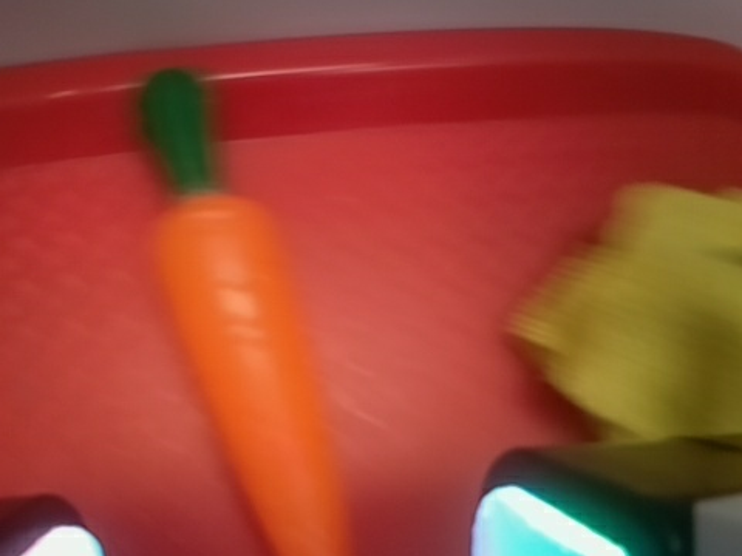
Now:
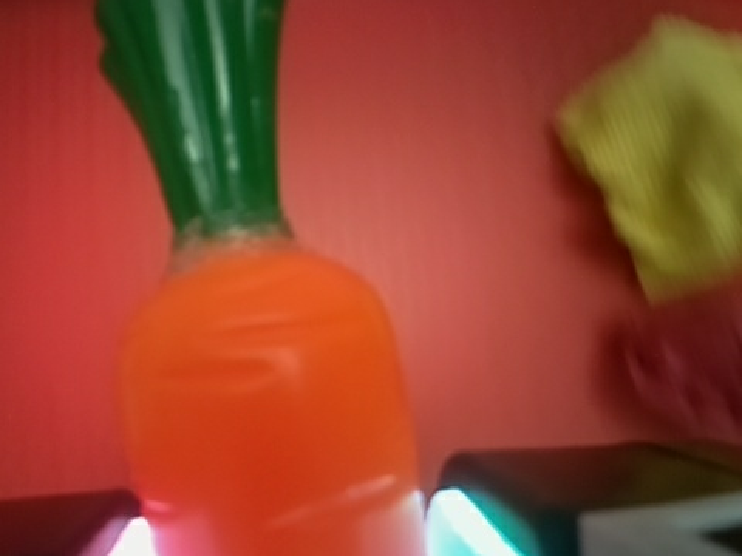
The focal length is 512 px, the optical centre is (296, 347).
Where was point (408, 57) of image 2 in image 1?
[301, 264]
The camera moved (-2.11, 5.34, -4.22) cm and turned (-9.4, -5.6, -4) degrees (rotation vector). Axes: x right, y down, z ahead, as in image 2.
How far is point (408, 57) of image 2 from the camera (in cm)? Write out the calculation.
Same point in image 1: (301, 264)
Lens distortion: too large to triangulate
Depth ≈ 15.9 cm
